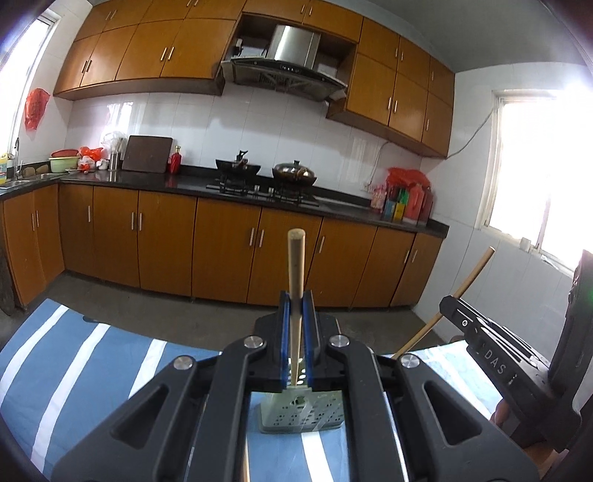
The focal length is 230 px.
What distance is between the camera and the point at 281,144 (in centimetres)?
172.6

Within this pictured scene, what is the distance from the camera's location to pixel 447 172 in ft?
5.569

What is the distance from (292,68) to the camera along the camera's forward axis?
1.138 metres

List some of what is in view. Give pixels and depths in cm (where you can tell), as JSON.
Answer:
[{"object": "grey-green perforated utensil holder", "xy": [300, 415], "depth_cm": 22.7}, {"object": "light wooden utensil handle", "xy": [295, 267]}]

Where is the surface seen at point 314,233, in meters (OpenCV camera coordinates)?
(0.118, -0.056, 1.423)

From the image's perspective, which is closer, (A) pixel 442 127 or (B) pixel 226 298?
(B) pixel 226 298

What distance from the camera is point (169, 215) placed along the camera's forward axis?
1179 millimetres

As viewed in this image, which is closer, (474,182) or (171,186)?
(171,186)

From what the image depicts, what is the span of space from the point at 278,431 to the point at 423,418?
309 mm

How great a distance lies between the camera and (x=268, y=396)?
21.4 cm

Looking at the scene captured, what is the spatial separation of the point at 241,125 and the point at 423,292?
2148 millimetres

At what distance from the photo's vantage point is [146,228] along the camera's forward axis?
1.166 m

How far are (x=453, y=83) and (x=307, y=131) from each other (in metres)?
1.642

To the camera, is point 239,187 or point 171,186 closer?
point 171,186

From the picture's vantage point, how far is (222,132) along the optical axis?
1591 millimetres

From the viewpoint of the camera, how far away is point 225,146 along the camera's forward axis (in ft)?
5.354

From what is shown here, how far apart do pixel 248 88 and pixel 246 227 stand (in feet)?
3.831

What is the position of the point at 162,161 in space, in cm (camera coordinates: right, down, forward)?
(-104.9, -63.0, 149.0)
